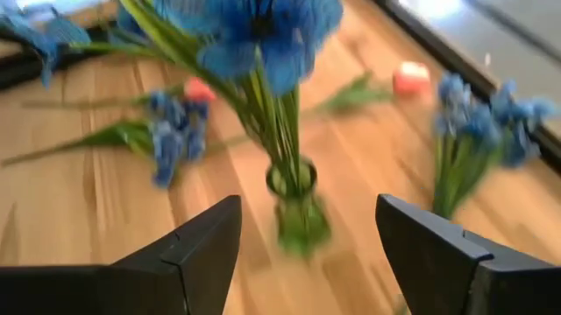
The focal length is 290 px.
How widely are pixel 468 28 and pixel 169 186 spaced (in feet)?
1.595

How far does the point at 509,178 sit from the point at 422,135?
103 mm

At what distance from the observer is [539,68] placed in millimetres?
374

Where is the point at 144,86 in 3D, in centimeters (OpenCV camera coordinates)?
(-22.8, -11.4, 45.2)

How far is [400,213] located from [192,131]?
1.090 feet

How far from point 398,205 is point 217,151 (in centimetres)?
31.0

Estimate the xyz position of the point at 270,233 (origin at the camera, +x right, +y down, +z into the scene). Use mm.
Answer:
(-18, 83, 314)

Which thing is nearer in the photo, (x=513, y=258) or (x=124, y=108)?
(x=513, y=258)

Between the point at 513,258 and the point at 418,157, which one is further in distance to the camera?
the point at 418,157

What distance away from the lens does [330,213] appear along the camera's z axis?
1.043ft

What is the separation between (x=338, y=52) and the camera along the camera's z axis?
441mm

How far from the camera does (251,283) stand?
0.290 metres

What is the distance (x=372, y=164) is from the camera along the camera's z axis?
13.44 inches

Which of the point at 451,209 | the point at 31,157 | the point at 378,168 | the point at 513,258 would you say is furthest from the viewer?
the point at 31,157

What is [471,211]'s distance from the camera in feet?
0.991

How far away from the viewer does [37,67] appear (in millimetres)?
481

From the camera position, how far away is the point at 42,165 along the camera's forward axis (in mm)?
393

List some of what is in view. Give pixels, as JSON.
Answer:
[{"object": "small green vase", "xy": [298, 213]}]
